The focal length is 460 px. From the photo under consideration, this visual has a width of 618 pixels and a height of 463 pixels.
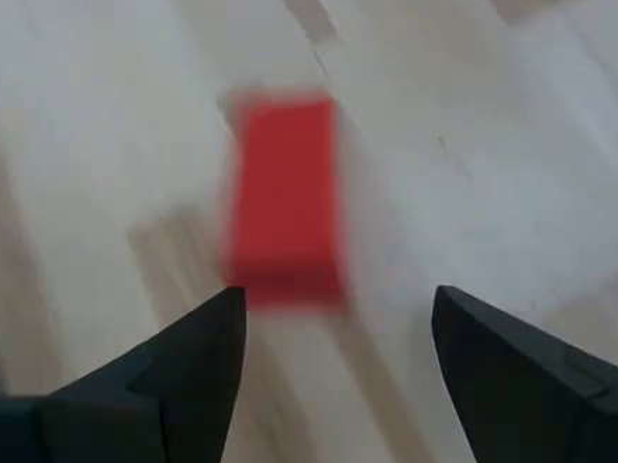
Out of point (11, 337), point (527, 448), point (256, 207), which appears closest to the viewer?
point (527, 448)

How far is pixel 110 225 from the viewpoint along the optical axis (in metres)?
0.141

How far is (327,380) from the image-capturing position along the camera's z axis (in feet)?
0.402

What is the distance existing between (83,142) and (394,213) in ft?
0.339

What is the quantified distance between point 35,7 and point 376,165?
0.139 meters

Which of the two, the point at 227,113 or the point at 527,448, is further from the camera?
the point at 227,113

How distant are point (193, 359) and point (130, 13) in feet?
0.449

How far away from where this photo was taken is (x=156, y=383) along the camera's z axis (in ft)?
0.202

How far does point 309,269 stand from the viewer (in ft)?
0.372

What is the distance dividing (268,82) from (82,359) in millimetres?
101

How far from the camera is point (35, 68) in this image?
15.8 centimetres

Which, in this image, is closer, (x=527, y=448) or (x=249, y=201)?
(x=527, y=448)

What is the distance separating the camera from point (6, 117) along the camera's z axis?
15.6cm

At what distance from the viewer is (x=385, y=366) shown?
121mm

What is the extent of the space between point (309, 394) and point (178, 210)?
66 mm

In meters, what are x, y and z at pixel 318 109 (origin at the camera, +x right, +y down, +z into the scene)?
(0.003, -0.036, 0.133)

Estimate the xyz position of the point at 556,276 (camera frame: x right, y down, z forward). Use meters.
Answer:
(0.064, 0.012, 0.119)

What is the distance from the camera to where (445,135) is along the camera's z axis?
0.131m

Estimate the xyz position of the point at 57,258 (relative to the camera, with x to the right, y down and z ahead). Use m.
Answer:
(-0.079, 0.008, 0.142)

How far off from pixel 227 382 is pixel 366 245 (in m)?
0.057

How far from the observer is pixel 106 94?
151mm

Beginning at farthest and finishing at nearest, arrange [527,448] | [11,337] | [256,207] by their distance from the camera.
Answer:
[11,337]
[256,207]
[527,448]

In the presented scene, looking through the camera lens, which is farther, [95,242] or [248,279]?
[95,242]
